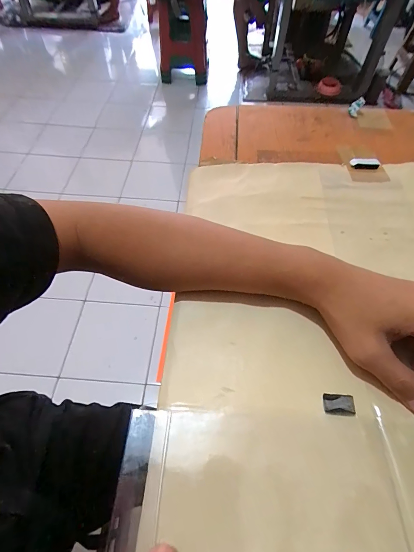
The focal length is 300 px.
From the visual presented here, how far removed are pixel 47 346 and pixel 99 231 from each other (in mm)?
1014

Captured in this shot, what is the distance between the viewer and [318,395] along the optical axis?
0.221 meters

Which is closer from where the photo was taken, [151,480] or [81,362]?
[151,480]

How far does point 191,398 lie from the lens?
225 millimetres

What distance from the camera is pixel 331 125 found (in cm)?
44.4

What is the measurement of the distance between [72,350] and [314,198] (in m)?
1.053

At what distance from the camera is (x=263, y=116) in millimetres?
468

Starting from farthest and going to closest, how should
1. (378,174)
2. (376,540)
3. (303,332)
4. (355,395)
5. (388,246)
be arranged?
(378,174) → (388,246) → (303,332) → (355,395) → (376,540)

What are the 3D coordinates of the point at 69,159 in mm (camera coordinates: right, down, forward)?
(-895, -756, 1920)

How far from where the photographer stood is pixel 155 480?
20.2cm

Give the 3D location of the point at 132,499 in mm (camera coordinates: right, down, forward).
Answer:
(-49, 147, 195)

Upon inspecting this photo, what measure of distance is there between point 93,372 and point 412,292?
1.087 meters

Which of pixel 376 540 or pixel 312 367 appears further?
pixel 312 367

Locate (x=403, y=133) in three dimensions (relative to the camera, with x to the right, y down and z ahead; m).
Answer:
(0.290, -0.210, 0.436)

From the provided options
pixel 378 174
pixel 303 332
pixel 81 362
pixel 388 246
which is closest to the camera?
pixel 303 332

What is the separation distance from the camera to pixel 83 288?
1227mm

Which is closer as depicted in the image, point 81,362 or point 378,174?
point 378,174

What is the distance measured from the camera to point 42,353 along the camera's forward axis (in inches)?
42.10

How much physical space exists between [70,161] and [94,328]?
1308 millimetres

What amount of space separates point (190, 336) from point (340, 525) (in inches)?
6.18

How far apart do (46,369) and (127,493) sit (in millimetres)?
1012

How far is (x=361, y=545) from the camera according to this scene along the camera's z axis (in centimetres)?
17.3

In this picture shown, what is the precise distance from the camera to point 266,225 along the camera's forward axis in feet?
1.072
